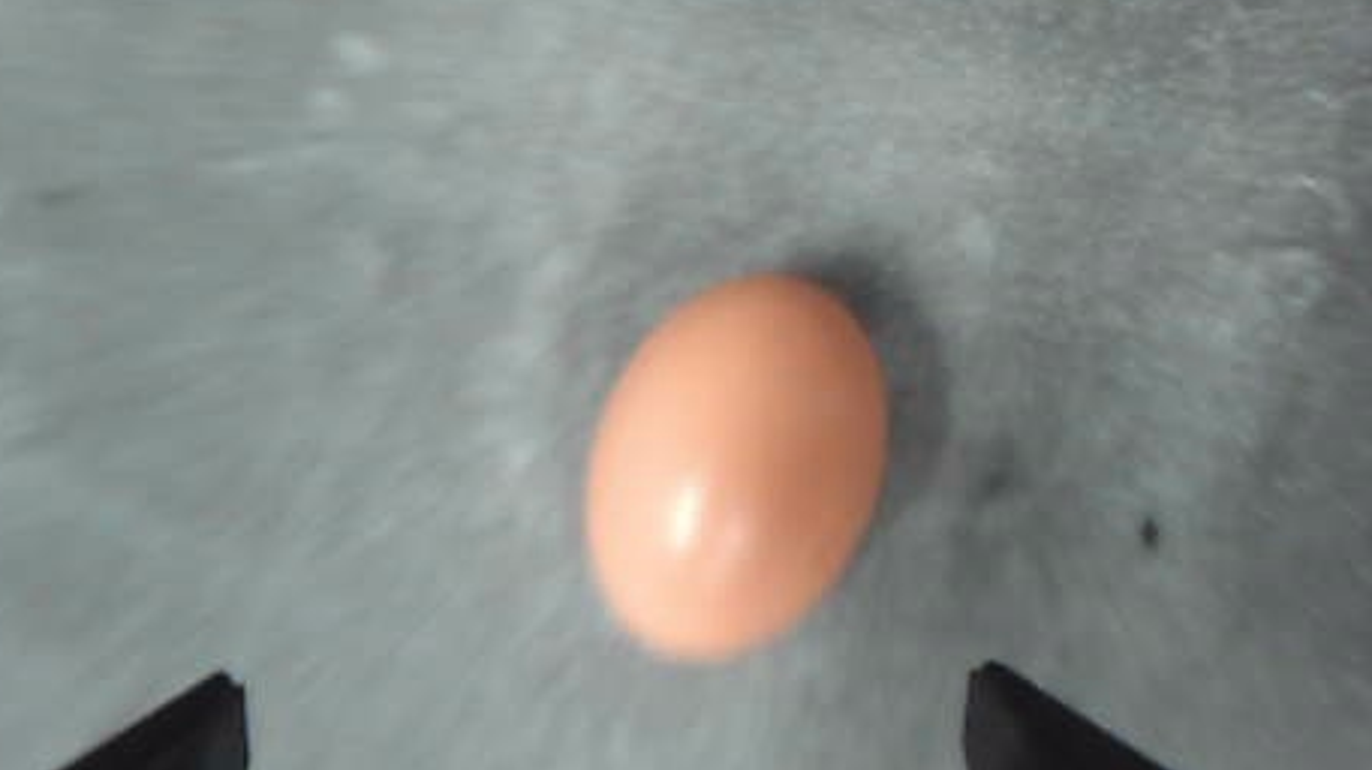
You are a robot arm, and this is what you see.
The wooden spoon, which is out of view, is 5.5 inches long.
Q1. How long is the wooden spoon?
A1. The wooden spoon is 5.5 inches long.

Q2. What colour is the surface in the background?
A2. Grey

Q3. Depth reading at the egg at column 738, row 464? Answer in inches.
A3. approximately 8 in

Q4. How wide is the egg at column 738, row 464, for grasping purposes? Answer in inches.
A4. approximately 2 in

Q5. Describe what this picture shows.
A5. A brown egg lies on a rough grey surface, with two dark gripper tips showing at the bottom corners.

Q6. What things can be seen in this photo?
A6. An egg, a grey surface, two dark gripper tips

